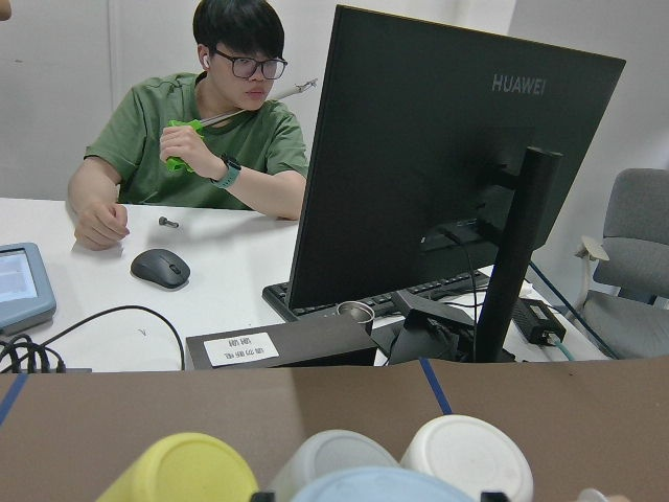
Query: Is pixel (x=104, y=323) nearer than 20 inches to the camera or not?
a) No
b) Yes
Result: a)
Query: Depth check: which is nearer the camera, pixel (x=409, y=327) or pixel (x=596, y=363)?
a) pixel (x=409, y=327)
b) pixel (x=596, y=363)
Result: b)
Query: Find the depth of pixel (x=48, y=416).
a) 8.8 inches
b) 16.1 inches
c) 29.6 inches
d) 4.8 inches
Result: b)
